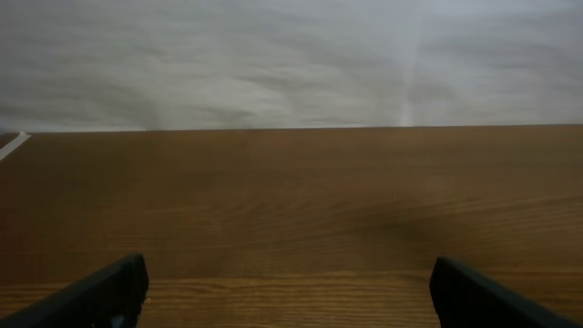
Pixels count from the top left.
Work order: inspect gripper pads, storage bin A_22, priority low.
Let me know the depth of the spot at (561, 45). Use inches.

about 22.3 inches

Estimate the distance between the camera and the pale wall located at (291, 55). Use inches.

about 22.5 inches

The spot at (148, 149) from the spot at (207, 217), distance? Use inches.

about 9.7 inches

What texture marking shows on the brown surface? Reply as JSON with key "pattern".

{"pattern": "wood grain"}

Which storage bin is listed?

A_22

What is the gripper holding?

Nothing, it's empty

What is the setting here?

A bare brown wooden surface with a pale, wrinkled sheet-like backdrop behind it.

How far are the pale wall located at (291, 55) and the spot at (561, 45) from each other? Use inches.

about 20.5 inches

